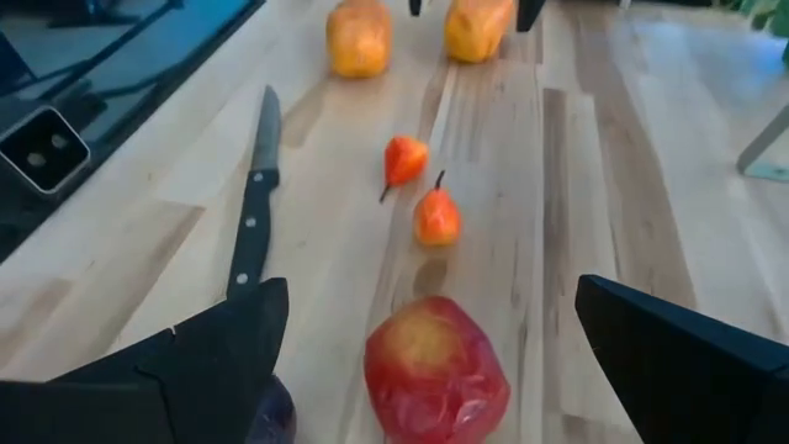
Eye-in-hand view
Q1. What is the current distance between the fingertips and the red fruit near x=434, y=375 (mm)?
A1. 52mm

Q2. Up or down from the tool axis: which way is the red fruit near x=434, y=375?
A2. down

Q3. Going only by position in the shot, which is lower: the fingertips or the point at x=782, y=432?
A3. the point at x=782, y=432

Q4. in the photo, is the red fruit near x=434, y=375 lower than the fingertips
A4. yes

